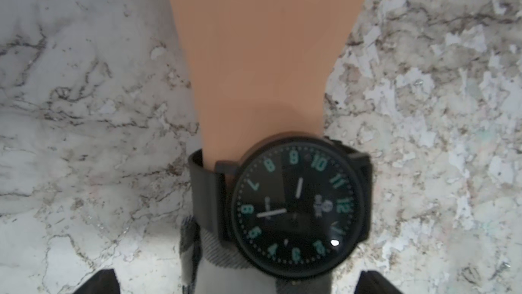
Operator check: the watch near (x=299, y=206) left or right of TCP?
Right.
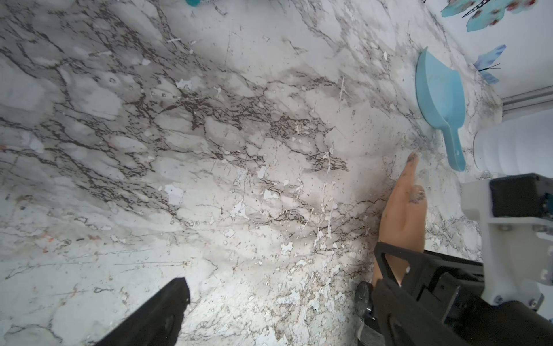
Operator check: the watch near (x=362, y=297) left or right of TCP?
Right.
